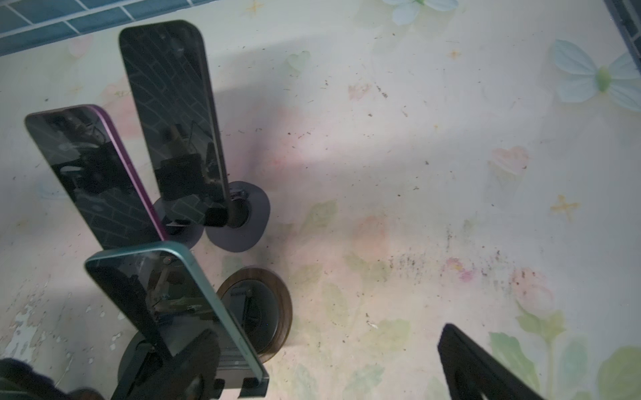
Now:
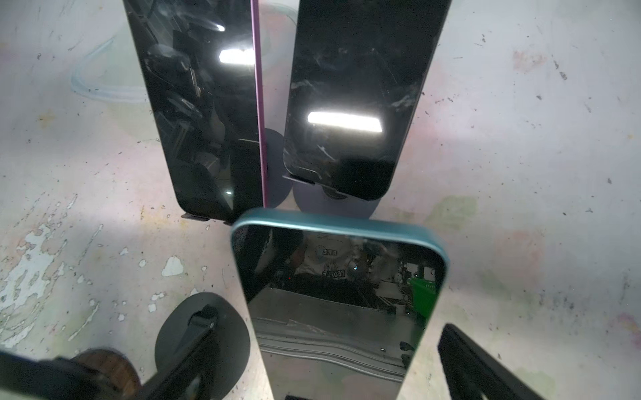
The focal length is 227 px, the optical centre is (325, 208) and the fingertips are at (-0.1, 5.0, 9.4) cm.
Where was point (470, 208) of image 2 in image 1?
[332, 209]
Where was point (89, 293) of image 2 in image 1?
[66, 348]
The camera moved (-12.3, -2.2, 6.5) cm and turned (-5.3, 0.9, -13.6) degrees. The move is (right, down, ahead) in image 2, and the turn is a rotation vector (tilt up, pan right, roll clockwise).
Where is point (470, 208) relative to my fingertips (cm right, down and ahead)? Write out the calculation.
Match in image 1: (332, 209)
Lens distortion: small
With the camera's turn undone = (332, 209) rotated by (5.3, -0.9, 13.6) degrees = (331, 189)
Shift in x = 331 - 470 = -139 px
Pixels from centre = 331 - 325 = 6 px
Depth = (focal length * move right - pixels from centre * move ahead) / shift = (227 * (-12.3) - 6 * 6.5) / (-139) = (-2792.1 - 39) / (-139) = -2831.1 / (-139) = 20.4 cm
Right of the camera = (x - centre x) * depth / focal length = (470 - 325) * 20.4 / 227 = 13.0 cm
Down from the camera = (y - centre y) * depth / focal length = (208 - 208) * 20.4 / 227 = 0.0 cm
From the fingertips = (right, down, depth) - fingertips = (13.0, 0.0, 20.4) - (-0.1, 5.0, 9.4) = (13.1, -5.0, 11.0) cm
Between the fingers? no
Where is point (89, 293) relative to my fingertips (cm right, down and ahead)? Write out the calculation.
Match in image 1: (66, 348)
Lens distortion: small
With the camera's turn undone = (66, 348) rotated by (5.3, -0.9, 13.6) degrees = (45, 261)
Shift in x = 45 - 89 = -44 px
Pixels from centre = 45 - 325 = -280 px
Depth = (focal length * move right - pixels from centre * move ahead) / shift = (227 * (-12.3) - (-280) * 6.5) / (-44) = (-2792.1 - (-1820)) / (-44) = -972.1 / (-44) = 22.1 cm
Right of the camera ≈ -23.2 cm
Down from the camera ≈ 7.7 cm
From the fingertips = (right, down, depth) - fingertips = (-23.2, 7.7, 22.1) - (-0.1, 5.0, 9.4) = (-23.1, 2.7, 12.7) cm
Between the fingers? no
